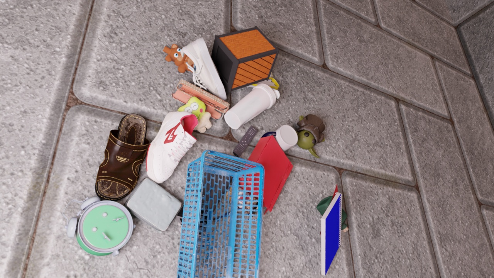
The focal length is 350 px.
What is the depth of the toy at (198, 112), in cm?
112.6
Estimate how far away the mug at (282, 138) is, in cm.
123.8
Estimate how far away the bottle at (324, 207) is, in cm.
126.1
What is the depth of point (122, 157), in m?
0.91
